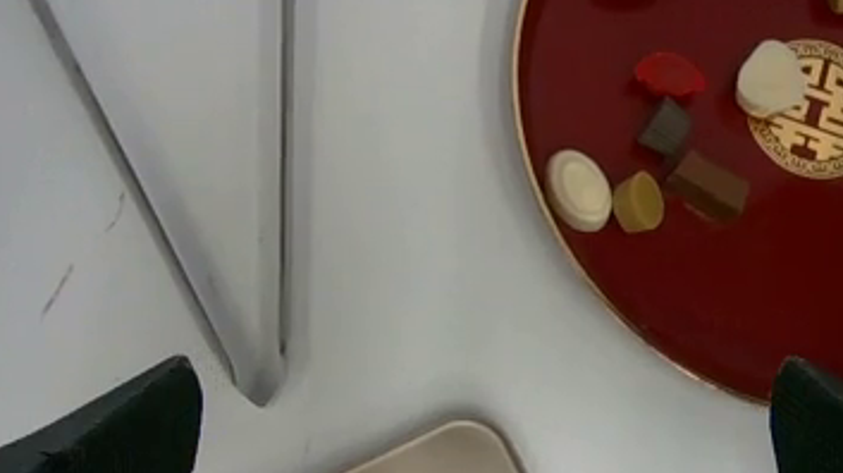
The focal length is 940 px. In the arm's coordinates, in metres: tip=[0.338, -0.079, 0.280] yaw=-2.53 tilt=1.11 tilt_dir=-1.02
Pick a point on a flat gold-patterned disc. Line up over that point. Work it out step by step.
Flat gold-patterned disc: at (817, 106)
Going straight down, the gripper lands at: (421, 458)
Gap right in the image ≈ 0.188 m
Gap up in the image ≈ 0.166 m
Image right, in the arm's axes = (cos(yaw), sin(yaw)) = (cos(-2.53), sin(-2.53)) = (-0.819, -0.574)
Image up, in the arm's axes = (-sin(yaw), cos(yaw)) = (0.574, -0.819)
Move = gap right × image right + gap up × image up = 0.188 × (-0.819, -0.574) + 0.166 × (0.574, -0.819) = (-0.059, -0.244) m
Goal = tip + move = (0.338, -0.079) + (-0.059, -0.244) = (0.279, -0.323) m
Distance to move = √((-0.059)² + (-0.244)²) = 0.251 m
Already lined up (within 0.02 m)? 0.251 ≥ 0.02, so no
